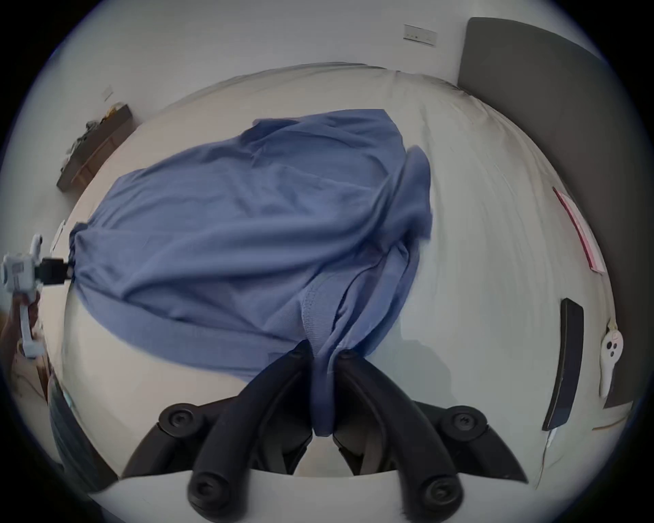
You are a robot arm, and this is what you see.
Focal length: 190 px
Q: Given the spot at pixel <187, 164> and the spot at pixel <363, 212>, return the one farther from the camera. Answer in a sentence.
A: Comparing the spot at pixel <363, 212> and the spot at pixel <187, 164>, the more distant object is the spot at pixel <187, 164>.
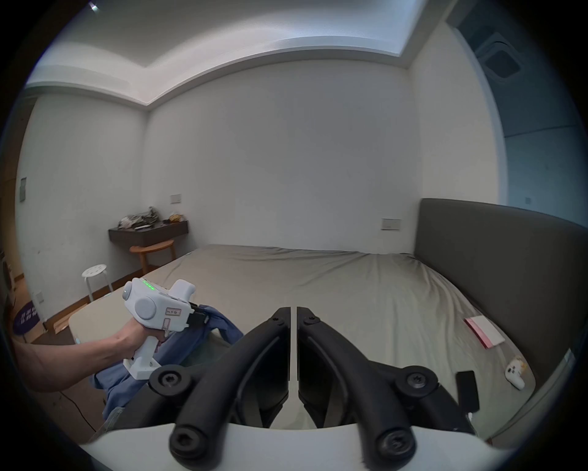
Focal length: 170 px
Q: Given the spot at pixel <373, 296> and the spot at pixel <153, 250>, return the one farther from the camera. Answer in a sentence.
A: Comparing the spot at pixel <153, 250> and the spot at pixel <373, 296>, the more distant object is the spot at pixel <153, 250>.
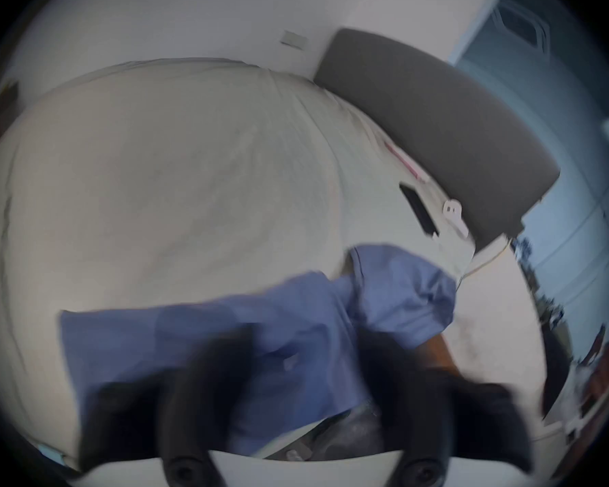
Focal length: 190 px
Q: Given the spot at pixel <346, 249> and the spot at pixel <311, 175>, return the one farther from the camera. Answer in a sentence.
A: Comparing the spot at pixel <311, 175> and the spot at pixel <346, 249>, the more distant object is the spot at pixel <311, 175>.
